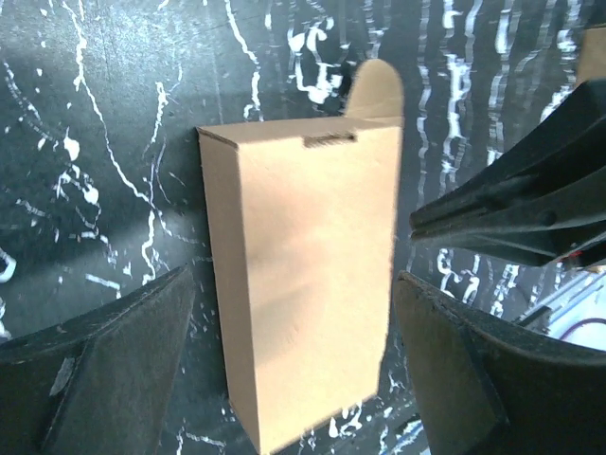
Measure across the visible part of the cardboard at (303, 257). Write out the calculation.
Physical size ≈ 10.0 cm
Endpoints: (215, 268), (392, 248)
Apparent size = sqrt((392 - 215)^2 + (268 - 248)^2) = 178 px
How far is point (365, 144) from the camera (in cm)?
17.9
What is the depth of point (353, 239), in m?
0.195
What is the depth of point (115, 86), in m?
0.160
